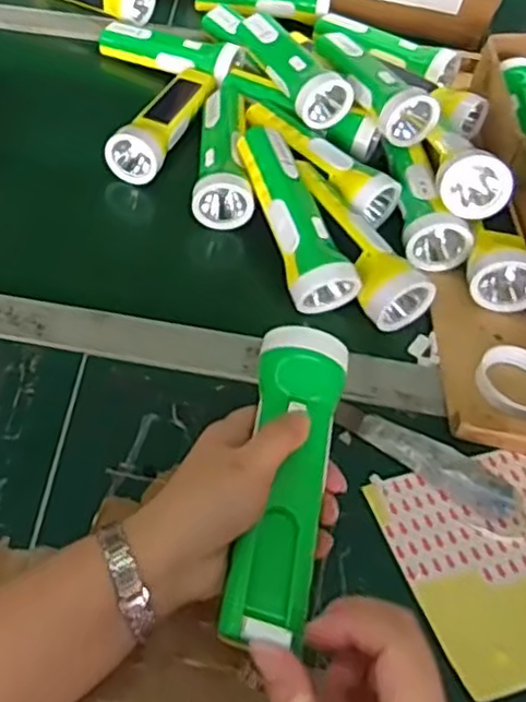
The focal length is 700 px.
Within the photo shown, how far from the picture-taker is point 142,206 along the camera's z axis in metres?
0.669

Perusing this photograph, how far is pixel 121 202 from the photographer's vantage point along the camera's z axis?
26.21 inches

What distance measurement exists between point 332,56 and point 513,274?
0.935 ft

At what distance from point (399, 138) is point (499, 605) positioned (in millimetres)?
372

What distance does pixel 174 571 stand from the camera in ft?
1.234

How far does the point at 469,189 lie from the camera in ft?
1.924

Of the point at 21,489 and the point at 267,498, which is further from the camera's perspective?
the point at 21,489

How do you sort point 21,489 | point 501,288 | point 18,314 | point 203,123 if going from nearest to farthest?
point 21,489
point 18,314
point 501,288
point 203,123

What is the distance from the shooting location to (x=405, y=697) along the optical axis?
31.6cm

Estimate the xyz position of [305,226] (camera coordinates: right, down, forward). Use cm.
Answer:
(3.3, -10.3, 56.6)

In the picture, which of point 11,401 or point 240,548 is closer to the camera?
point 240,548

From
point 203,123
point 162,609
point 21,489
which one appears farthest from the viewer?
point 203,123

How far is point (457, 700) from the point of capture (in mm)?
443

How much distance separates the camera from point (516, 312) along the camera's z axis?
0.606m

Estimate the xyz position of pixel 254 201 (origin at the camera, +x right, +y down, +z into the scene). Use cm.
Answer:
(-0.7, -13.1, 59.9)

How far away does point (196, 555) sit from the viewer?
38.0 centimetres

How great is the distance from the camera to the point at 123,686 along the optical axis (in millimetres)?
413

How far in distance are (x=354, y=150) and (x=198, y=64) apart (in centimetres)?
19.7

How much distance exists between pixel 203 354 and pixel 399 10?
560mm

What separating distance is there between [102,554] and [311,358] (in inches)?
6.45

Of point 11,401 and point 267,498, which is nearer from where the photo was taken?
point 267,498

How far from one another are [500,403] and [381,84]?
299mm

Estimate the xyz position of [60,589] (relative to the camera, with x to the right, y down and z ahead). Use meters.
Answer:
(-0.098, 0.108, 0.356)
